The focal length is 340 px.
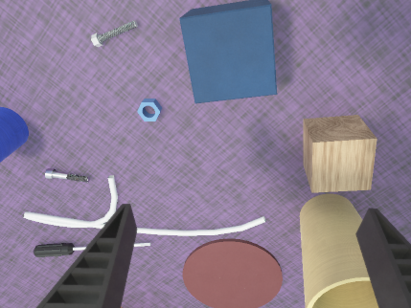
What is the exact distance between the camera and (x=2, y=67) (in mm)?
268

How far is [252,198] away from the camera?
0.30m

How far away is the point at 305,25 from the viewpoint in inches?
9.05

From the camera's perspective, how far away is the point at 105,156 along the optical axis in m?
0.30

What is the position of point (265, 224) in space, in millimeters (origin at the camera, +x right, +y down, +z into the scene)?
(57, 67, 318)

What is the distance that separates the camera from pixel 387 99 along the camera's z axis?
249 mm

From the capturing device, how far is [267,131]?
27.1 centimetres

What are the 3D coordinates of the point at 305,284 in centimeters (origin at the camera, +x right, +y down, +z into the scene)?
(7.0, 9.2, 23.7)

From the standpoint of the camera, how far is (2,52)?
0.26 metres

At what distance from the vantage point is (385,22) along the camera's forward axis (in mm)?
224

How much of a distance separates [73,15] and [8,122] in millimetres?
103

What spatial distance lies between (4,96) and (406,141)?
328 mm

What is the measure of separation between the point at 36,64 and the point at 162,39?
103 millimetres

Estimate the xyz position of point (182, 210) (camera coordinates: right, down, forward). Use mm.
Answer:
(-22, 53, 319)

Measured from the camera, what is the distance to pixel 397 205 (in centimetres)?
29.3
